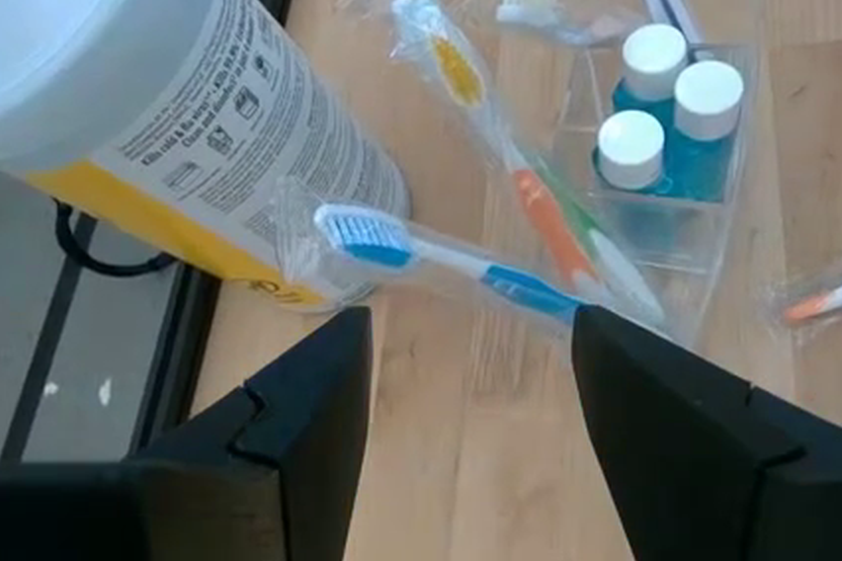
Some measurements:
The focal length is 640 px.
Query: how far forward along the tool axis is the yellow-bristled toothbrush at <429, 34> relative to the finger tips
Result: About 84 millimetres, forward only.
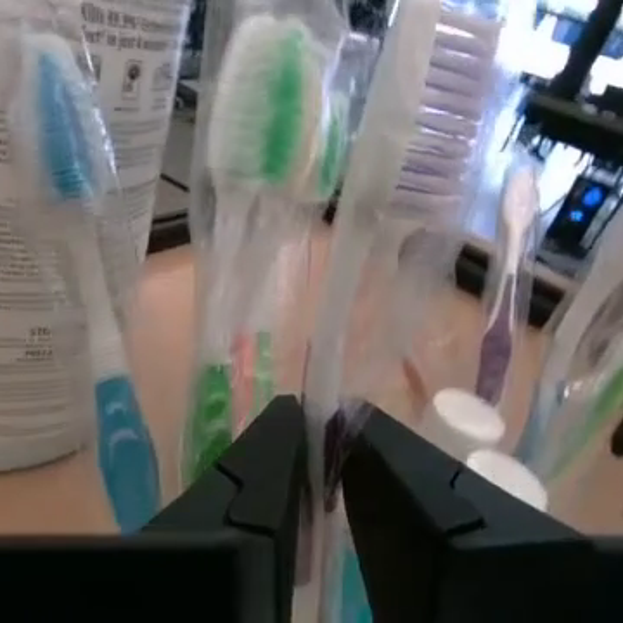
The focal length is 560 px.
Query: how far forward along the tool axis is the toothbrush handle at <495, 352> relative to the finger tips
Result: About 107 millimetres, forward only.
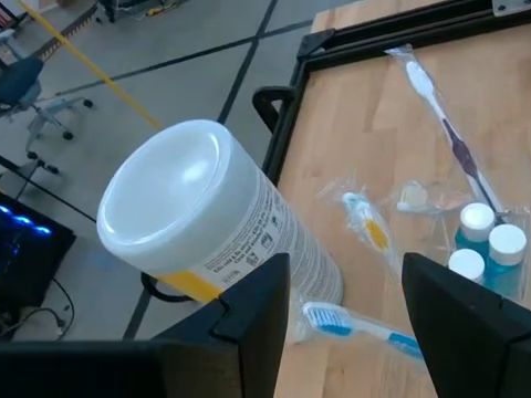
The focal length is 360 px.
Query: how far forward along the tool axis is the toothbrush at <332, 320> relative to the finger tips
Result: About 59 millimetres, forward only.
